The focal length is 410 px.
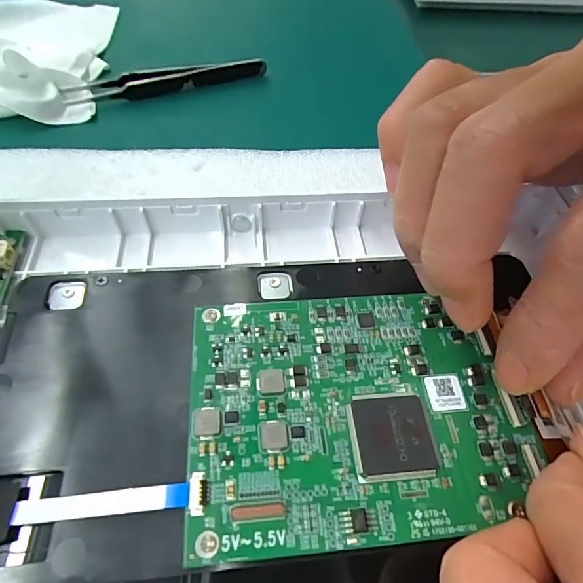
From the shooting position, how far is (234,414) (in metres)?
0.112

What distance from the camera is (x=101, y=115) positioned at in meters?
0.225

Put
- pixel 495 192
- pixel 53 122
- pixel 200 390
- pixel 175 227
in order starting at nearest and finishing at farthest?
pixel 495 192
pixel 200 390
pixel 175 227
pixel 53 122

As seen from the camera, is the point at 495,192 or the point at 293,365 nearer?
the point at 495,192

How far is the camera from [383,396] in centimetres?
11.6

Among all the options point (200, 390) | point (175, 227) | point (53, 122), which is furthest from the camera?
point (53, 122)

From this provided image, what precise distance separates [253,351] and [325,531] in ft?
0.166

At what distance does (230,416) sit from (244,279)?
0.051 meters

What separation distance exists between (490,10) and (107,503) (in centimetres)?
51.7

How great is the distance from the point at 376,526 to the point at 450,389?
0.142ft

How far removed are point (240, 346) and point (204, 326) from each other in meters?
0.013

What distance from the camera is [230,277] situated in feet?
0.474

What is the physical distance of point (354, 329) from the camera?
0.129 metres

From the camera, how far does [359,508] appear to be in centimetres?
10.0

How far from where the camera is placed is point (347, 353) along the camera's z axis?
4.87 inches

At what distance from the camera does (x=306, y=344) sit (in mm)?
125

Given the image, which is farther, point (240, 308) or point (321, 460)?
point (240, 308)

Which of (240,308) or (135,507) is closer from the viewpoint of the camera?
(135,507)

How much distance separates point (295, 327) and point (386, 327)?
0.095 feet

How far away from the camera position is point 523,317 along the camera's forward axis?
0.103 metres

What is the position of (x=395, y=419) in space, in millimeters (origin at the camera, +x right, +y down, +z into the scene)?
(29, 35, 112)

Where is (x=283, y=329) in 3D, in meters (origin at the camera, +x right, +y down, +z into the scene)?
(-0.002, 0.012, 0.127)

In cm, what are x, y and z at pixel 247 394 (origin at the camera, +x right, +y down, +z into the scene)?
(-1.2, 2.9, 11.5)
